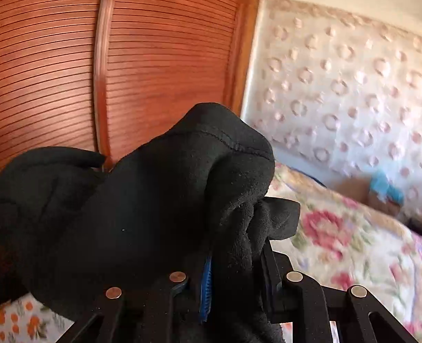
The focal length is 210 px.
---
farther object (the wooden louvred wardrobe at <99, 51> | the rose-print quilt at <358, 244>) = rose-print quilt
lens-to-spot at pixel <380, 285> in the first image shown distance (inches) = 20
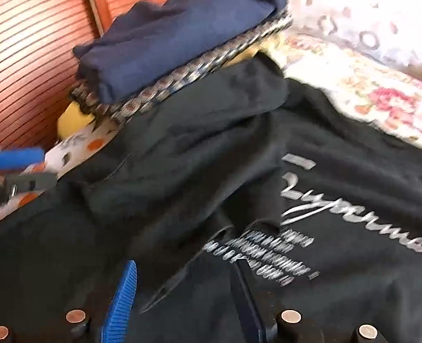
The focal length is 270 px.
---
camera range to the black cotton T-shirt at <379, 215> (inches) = 7
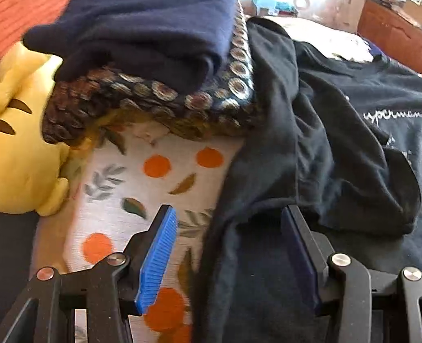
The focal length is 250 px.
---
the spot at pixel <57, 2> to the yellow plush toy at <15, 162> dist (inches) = 25
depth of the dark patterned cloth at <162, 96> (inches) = 6
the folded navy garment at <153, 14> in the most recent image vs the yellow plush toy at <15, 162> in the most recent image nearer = folded navy garment
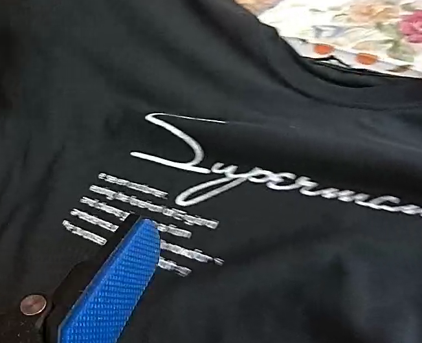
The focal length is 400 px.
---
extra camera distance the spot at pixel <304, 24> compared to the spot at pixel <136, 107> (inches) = 24
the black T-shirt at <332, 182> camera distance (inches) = 9
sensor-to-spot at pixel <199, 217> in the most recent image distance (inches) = 10
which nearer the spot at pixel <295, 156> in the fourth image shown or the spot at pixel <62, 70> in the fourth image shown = spot at pixel <295, 156> in the fourth image shown
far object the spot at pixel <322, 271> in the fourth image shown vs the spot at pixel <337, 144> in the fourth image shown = spot at pixel <337, 144> in the fourth image shown
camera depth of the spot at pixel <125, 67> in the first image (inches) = 25
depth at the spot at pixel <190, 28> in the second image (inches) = 11
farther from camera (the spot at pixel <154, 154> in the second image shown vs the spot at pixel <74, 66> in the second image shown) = spot at pixel <74, 66> in the second image shown
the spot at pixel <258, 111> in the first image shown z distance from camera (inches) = 75
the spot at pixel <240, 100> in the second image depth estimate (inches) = 10
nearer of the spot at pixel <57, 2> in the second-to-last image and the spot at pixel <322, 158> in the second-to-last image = spot at pixel <322, 158> in the second-to-last image
